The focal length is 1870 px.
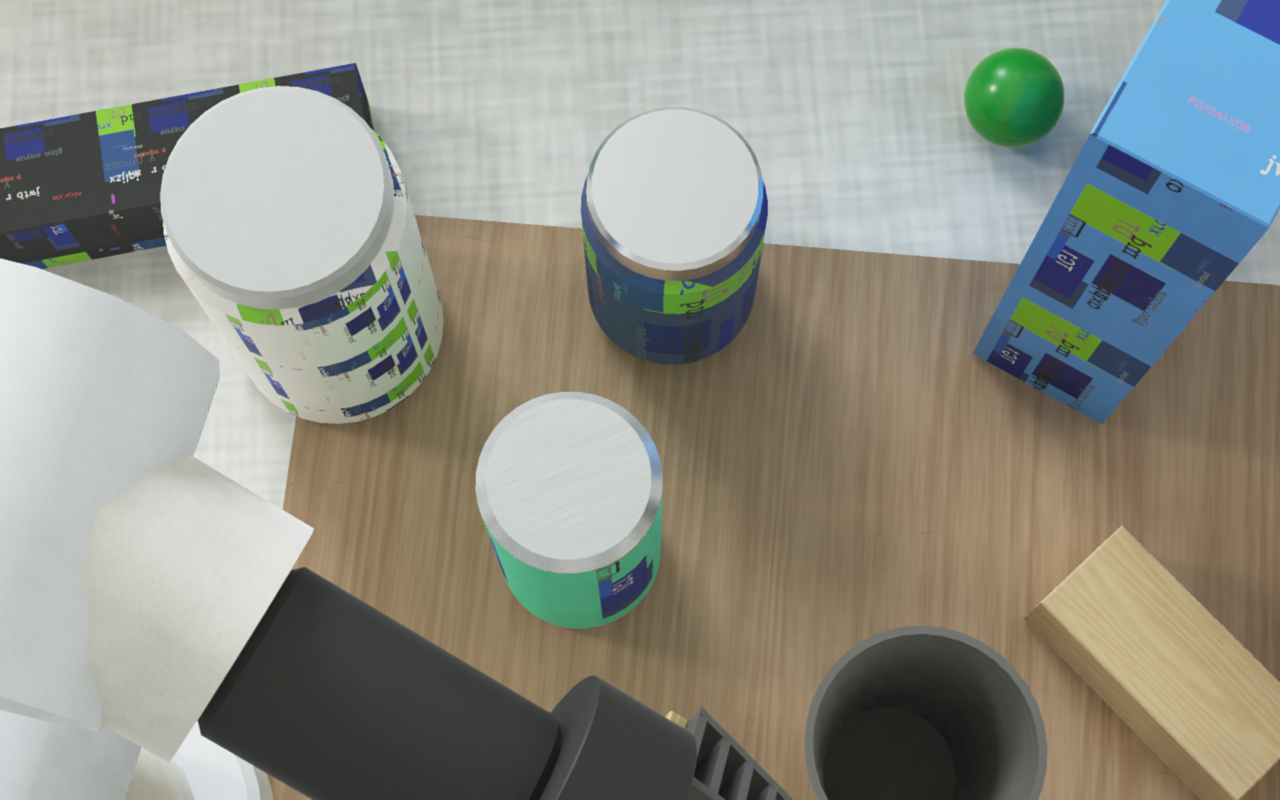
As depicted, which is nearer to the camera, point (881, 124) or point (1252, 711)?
point (1252, 711)

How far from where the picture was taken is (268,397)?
2.551 feet

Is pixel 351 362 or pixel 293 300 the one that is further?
pixel 351 362

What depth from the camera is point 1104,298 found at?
679 millimetres

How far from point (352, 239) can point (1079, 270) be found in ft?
0.85

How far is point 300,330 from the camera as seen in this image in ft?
2.19

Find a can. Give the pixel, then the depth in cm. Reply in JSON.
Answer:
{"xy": [573, 507], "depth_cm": 65.1}

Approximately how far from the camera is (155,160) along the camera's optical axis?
776mm

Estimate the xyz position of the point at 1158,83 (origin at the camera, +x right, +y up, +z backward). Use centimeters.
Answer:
(16.3, 9.9, -58.7)

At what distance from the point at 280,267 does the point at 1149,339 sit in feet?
1.04

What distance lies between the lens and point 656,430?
2.579 feet

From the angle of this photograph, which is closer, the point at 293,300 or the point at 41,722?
the point at 41,722

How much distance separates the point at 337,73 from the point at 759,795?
0.41 meters

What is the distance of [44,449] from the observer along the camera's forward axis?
0.41m

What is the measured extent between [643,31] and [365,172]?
0.741 feet

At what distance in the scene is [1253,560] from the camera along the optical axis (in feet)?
2.52

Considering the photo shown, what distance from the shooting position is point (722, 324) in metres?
0.76

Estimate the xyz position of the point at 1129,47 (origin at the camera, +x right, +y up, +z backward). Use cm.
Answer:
(21.9, 15.8, -83.6)
